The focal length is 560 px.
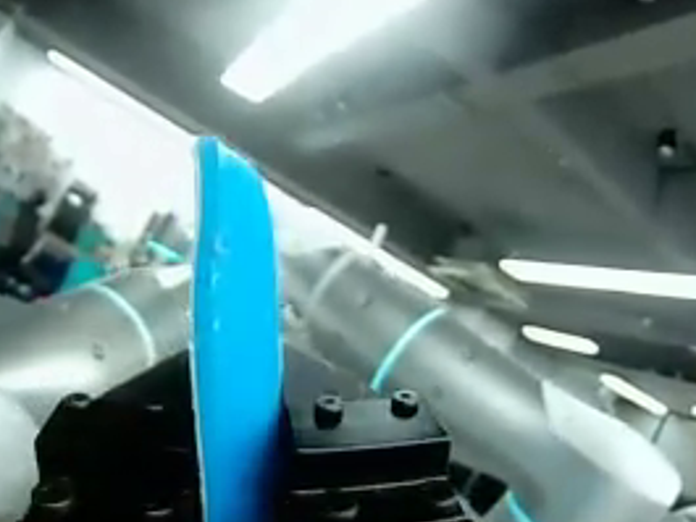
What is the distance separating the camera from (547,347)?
5.851 metres

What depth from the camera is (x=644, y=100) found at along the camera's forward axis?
2.737 m

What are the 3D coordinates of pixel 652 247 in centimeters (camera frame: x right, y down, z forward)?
(229.6, 1.3, 373.6)

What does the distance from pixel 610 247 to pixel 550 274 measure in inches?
21.98

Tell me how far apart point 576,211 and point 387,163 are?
5.170 ft

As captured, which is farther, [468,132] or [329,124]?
[329,124]

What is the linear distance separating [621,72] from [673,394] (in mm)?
5009

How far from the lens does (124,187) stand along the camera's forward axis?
426.9cm

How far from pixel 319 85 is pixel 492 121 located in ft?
4.478

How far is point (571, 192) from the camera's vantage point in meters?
3.601

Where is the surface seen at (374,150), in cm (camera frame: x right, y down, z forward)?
(21.5, -85.7, 432.7)

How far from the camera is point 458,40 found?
2825mm

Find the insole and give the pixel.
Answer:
(232, 402)

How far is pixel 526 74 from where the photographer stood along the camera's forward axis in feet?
8.430

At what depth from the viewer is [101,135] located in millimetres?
4203

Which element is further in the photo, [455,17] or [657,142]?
[657,142]

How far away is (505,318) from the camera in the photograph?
569.8 cm

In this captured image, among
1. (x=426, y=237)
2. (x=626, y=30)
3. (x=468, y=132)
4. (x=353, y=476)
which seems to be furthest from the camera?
(x=426, y=237)
